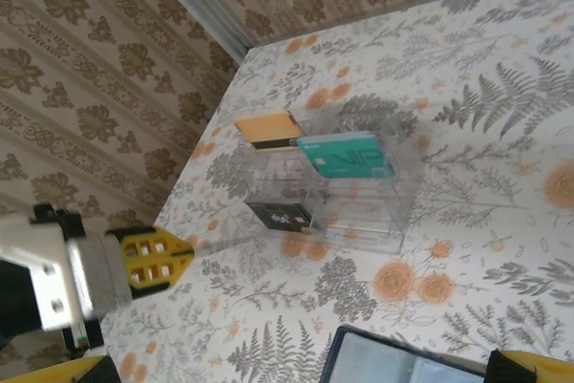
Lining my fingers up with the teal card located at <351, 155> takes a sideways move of 5 cm right.
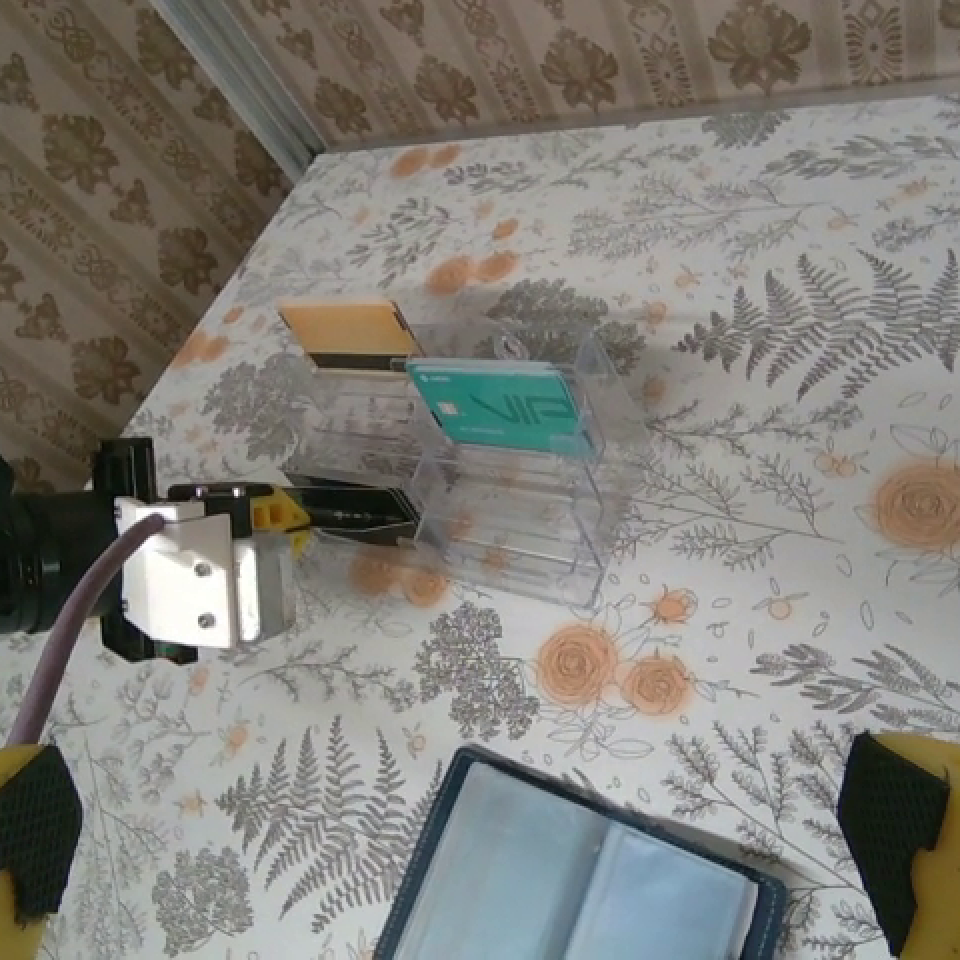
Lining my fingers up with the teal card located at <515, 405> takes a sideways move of 3 cm right.
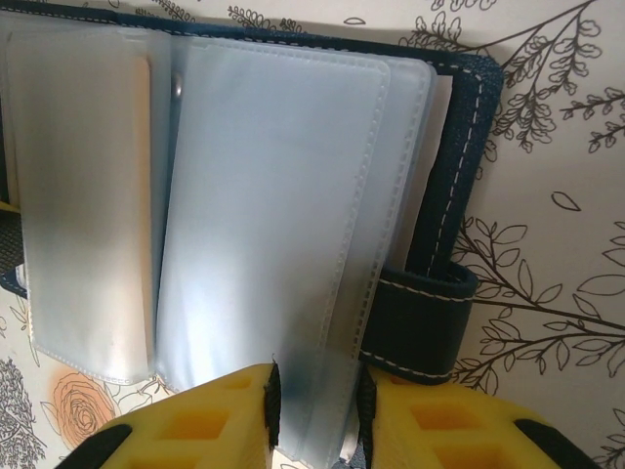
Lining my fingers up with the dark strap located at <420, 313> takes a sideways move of 2 cm right.
